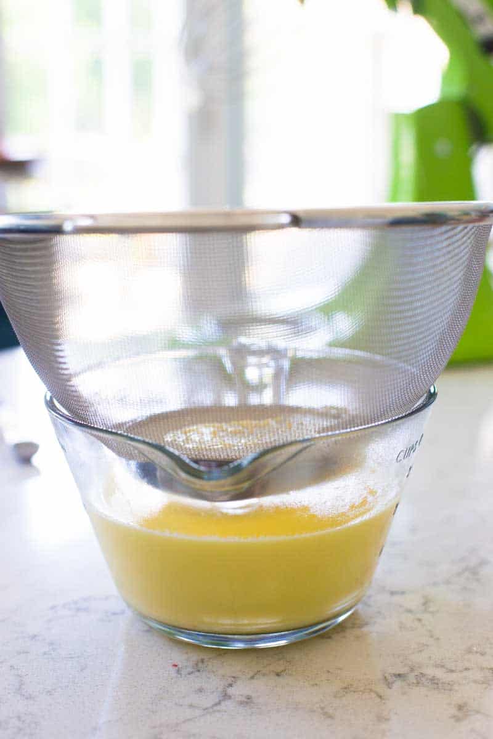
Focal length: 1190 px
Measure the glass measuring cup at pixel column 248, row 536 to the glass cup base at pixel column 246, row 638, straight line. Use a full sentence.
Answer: The Euclidean distance from the glass measuring cup at pixel column 248, row 536 to the glass cup base at pixel column 246, row 638 measures 4.5 centimeters.
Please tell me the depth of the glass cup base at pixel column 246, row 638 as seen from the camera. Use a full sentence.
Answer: The camera sees the glass cup base at pixel column 246, row 638 at a depth of 48.0 centimeters.
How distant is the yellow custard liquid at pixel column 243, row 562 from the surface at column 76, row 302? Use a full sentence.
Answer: A string stretched from the surface at column 76, row 302 to the yellow custard liquid at pixel column 243, row 562 would measure 13.0 centimeters.
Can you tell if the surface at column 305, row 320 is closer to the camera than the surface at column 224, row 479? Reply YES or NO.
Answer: NO
